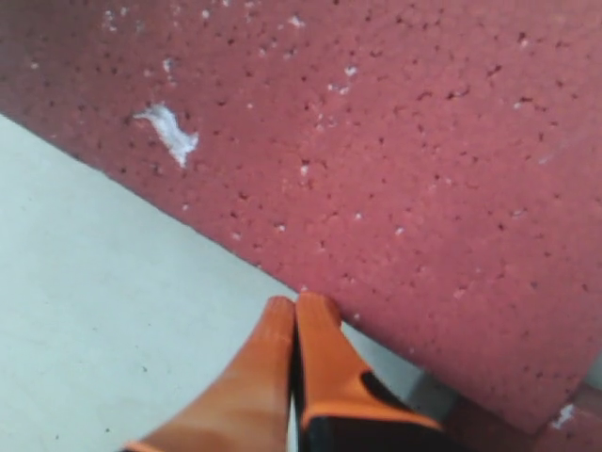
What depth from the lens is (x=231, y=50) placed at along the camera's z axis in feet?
0.350

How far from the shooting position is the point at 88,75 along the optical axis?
0.371 feet

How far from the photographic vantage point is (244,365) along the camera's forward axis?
0.082 metres

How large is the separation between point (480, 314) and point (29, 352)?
0.170 m

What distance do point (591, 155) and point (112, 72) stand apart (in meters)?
0.109

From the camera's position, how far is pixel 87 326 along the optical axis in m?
0.182

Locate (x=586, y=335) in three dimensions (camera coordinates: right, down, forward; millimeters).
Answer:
(67, 30, 109)

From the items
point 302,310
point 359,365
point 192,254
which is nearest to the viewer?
point 359,365

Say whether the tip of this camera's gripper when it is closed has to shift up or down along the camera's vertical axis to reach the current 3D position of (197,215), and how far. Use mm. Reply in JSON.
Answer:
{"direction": "up", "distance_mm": 30}

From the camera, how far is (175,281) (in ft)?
0.576

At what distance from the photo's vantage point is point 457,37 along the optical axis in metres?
0.098

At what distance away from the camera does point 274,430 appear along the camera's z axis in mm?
63

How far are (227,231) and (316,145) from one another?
3.2cm

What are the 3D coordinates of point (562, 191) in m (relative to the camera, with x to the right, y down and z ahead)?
(0.057, -0.003, 0.102)

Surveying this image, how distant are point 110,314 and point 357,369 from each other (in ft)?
0.423

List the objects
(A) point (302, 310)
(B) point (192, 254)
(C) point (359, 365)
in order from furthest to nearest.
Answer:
(B) point (192, 254), (A) point (302, 310), (C) point (359, 365)

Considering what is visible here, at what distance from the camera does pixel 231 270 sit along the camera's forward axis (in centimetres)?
17.2

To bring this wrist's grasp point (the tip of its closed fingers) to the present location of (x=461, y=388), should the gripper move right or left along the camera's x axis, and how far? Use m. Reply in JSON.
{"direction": "right", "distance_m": 0.042}

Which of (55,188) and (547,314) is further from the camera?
(55,188)

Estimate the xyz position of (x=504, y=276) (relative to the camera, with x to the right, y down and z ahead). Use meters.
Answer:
(0.048, 0.016, 0.109)

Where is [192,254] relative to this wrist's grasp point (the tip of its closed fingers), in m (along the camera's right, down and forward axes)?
(-0.040, -0.014, 0.053)

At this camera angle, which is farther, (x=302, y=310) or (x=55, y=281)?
(x=55, y=281)

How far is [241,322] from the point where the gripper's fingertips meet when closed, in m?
0.059

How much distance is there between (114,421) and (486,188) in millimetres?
166

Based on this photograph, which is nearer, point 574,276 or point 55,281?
point 574,276

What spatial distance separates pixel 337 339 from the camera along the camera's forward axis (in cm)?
9.3

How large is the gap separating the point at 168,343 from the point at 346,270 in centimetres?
9.6
